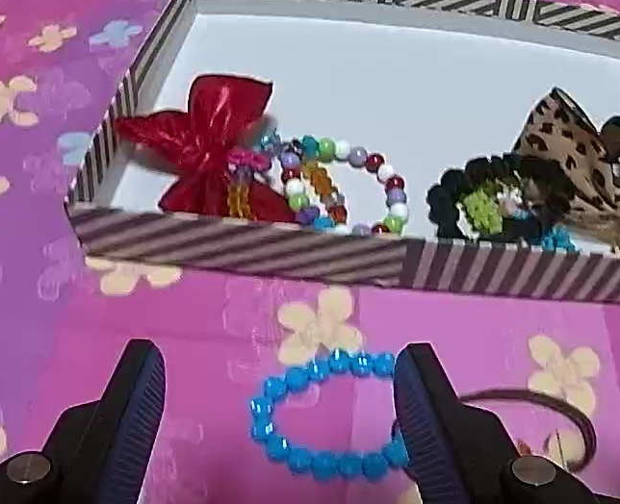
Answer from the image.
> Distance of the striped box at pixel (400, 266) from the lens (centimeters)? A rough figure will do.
about 24 centimeters
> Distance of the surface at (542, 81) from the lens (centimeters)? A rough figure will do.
about 36 centimeters
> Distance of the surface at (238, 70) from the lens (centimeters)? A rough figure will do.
about 36 centimeters
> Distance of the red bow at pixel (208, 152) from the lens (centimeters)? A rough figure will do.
about 28 centimeters
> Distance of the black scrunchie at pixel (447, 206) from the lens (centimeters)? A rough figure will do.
about 28 centimeters
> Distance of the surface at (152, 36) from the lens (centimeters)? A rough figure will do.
about 32 centimeters
